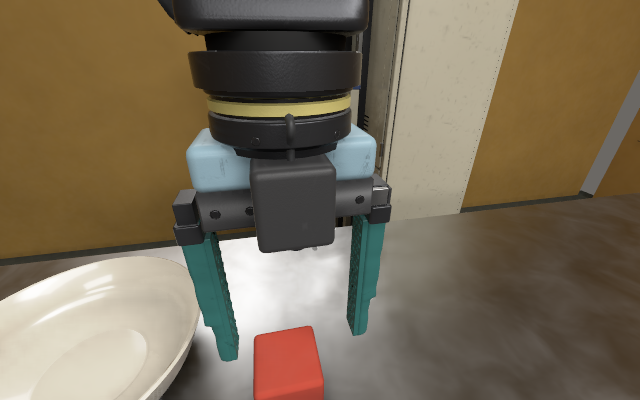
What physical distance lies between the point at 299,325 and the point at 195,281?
151mm

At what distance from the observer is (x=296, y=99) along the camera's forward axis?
9.5 centimetres

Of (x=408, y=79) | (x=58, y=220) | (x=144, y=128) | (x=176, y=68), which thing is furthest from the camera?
(x=58, y=220)

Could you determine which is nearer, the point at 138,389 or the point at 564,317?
the point at 138,389

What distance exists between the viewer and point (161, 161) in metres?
1.72

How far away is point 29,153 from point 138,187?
55.8 centimetres

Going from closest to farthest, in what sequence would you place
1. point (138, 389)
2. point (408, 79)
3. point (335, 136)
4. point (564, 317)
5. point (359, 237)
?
1. point (335, 136)
2. point (359, 237)
3. point (138, 389)
4. point (564, 317)
5. point (408, 79)

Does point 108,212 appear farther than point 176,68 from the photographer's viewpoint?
Yes

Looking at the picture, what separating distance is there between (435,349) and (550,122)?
275.6 centimetres

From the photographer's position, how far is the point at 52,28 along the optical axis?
1.33m

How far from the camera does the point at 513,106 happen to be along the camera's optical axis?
6.793 feet

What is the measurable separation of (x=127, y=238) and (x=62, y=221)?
1.228 feet

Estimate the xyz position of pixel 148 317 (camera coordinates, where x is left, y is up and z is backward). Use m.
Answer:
(0.164, -0.113, -0.260)

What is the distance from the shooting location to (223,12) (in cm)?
8.4

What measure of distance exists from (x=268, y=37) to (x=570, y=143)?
3183 millimetres

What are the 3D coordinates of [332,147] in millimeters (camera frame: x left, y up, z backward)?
(-5, 22, -114)

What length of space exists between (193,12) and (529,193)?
10.336ft

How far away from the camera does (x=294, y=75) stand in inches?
3.42

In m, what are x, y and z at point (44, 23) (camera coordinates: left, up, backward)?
(1.340, 0.859, -1.319)

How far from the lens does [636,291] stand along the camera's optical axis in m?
0.31

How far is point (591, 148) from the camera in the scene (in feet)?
7.98

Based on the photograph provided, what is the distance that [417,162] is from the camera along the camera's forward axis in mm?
657

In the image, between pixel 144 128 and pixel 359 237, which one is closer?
pixel 359 237
